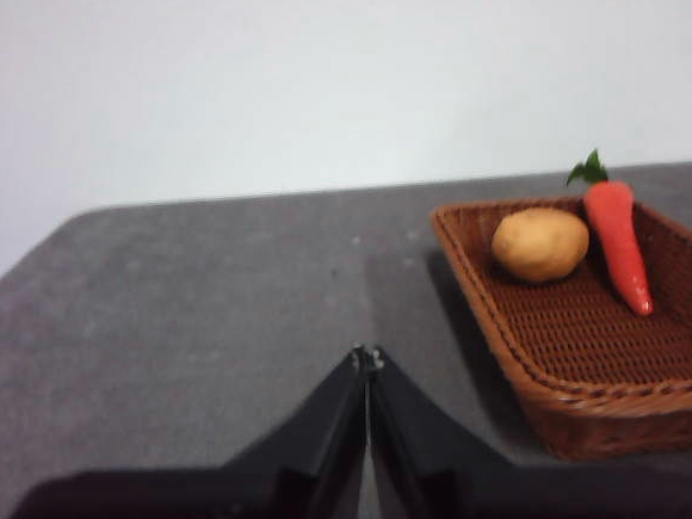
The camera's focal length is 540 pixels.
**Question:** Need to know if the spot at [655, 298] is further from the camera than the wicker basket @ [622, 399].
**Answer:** Yes

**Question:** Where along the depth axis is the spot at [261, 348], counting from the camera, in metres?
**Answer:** Around 0.416m.

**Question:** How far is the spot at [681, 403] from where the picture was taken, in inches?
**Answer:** Its depth is about 9.6in.

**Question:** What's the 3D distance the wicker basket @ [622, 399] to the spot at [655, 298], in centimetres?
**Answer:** Around 20.9cm.

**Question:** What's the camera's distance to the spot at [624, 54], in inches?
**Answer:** 29.2in, roughly.

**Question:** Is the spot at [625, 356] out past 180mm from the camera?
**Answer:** Yes

